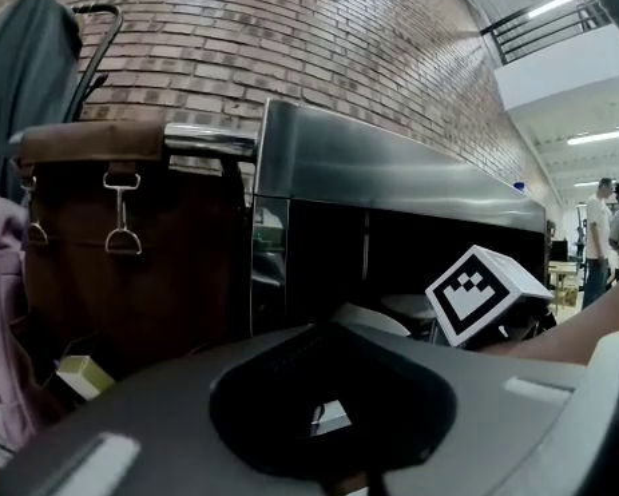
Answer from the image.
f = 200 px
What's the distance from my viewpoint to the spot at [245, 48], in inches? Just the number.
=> 19.5
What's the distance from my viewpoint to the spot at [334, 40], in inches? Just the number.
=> 23.9
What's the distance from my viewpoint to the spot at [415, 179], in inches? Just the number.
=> 6.8
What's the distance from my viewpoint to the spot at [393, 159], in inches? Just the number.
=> 6.4
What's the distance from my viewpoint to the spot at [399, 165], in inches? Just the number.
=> 6.5
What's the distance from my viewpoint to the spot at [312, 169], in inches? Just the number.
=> 5.6
